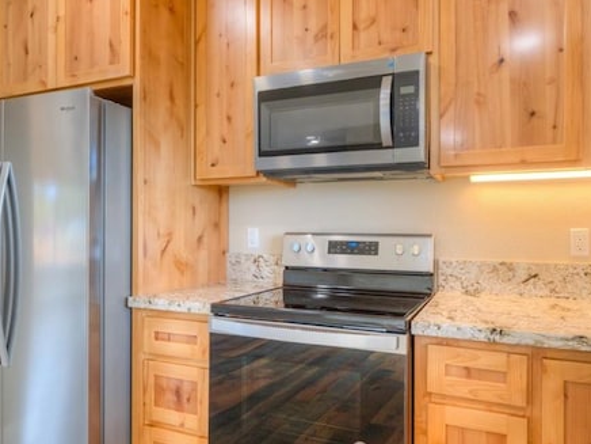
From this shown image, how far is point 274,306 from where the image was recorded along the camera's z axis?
1528mm

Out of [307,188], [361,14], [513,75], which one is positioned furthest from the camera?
[307,188]

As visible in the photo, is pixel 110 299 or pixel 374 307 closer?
pixel 374 307

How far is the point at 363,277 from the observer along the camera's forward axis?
1.84m

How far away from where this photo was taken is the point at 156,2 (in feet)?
6.27

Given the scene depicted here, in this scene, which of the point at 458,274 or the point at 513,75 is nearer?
the point at 513,75

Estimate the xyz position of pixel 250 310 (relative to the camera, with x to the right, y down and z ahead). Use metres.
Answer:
(-0.16, 0.33, 1.50)

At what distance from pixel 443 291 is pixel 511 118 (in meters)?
0.77

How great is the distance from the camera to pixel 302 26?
1795 millimetres

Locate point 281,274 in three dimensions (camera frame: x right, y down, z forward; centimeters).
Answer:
(-7, 28, 213)

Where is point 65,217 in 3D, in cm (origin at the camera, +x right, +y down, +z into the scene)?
(-91, -1, 172)

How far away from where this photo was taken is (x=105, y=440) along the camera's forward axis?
5.58 ft

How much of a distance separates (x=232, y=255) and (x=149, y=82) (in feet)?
3.12

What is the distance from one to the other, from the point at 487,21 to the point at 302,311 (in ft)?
4.16

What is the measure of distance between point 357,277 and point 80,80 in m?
1.54

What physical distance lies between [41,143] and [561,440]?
216cm

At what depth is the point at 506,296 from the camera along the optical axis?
5.29ft

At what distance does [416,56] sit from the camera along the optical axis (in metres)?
1.50

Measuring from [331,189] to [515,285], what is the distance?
0.97 m

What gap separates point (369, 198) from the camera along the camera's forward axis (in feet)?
6.44

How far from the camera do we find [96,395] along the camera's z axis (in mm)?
1682

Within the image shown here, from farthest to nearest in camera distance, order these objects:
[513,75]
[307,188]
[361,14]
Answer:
[307,188]
[361,14]
[513,75]
